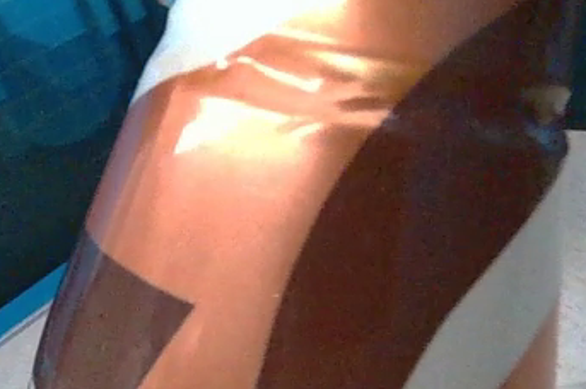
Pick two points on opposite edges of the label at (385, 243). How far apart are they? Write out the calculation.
Physical size ~ 4.2 cm
Edges: (94, 197), (558, 271)
Size in pixels = sqrt((558 - 94)**2 + (271 - 197)**2) = 470 px
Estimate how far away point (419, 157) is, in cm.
5.1
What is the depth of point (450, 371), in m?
0.054
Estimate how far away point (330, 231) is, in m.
0.051
